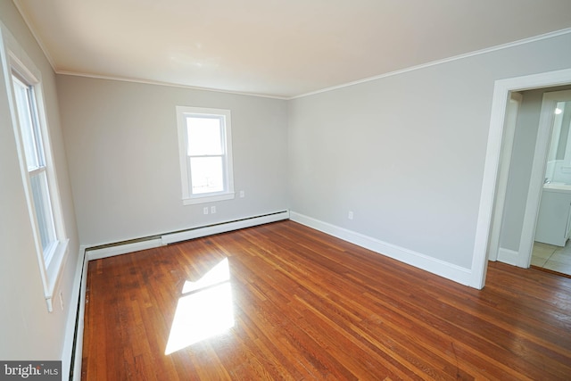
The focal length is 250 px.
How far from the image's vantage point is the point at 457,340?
2.03 meters

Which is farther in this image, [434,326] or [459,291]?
[459,291]

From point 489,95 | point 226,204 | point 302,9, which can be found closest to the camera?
point 302,9

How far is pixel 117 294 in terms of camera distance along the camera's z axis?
267 centimetres

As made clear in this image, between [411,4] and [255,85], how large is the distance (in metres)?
2.62

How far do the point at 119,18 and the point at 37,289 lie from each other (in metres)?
1.84

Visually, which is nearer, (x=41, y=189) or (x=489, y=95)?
(x=41, y=189)

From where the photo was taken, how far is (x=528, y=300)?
8.30 ft

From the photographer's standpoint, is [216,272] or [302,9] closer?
[302,9]

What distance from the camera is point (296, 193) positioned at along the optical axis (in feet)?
16.9

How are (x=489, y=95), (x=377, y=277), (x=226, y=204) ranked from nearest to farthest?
1. (x=489, y=95)
2. (x=377, y=277)
3. (x=226, y=204)

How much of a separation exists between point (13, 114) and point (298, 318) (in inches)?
93.6

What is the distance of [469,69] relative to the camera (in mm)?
2576

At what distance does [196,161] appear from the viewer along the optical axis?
4250 mm

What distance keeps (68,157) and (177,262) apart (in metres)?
1.93

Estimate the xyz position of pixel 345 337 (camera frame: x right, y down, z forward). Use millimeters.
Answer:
(492, 1203, 2068)

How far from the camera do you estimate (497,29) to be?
2.01m

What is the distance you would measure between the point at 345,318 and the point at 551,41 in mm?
2931

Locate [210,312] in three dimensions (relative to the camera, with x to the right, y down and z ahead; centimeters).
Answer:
(-71, 115, 238)

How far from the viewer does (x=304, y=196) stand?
495 centimetres

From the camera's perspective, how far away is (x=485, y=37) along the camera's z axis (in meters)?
2.17

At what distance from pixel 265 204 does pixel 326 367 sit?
3.51 meters

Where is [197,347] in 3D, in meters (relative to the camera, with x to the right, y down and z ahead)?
(-0.69, 1.23, 1.98)
